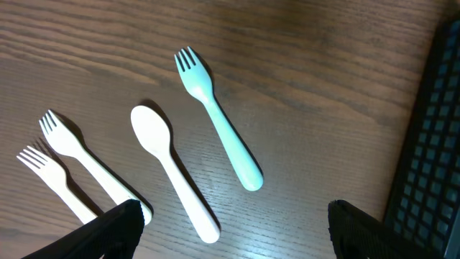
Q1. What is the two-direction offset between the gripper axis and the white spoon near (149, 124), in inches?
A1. left: 3.3 inches, down: 1.0 inches

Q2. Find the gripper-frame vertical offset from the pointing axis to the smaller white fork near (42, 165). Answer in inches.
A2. down: 2.8 inches

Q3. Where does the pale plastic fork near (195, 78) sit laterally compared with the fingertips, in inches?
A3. left: 1.4 inches

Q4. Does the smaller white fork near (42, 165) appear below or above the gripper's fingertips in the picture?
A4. above

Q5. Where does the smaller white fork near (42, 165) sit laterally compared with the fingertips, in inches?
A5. left: 8.1 inches

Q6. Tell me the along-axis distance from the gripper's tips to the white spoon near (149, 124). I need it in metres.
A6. 0.142 metres

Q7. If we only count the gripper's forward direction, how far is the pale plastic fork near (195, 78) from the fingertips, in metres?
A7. 0.156 metres

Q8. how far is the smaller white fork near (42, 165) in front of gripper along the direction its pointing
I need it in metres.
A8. 0.136 metres

